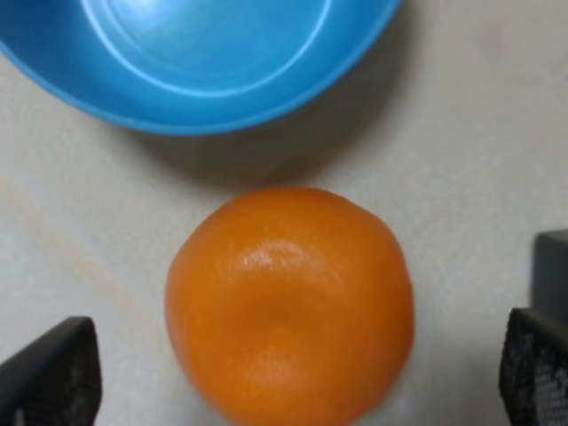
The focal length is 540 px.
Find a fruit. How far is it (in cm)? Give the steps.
Position in the image: (288, 302)
Endpoints: (166, 306), (413, 306)
Size in the image = 413 - 166 = 247 px
True size ≈ 7.3 cm
Distance from the camera = focal length * true size / size in the image = 540 * 7.3 / 247 = 16.0 cm
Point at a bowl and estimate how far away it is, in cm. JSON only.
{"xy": [204, 53], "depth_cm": 18.4}
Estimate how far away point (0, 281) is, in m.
0.20
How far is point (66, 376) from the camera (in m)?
0.09
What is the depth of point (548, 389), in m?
0.09
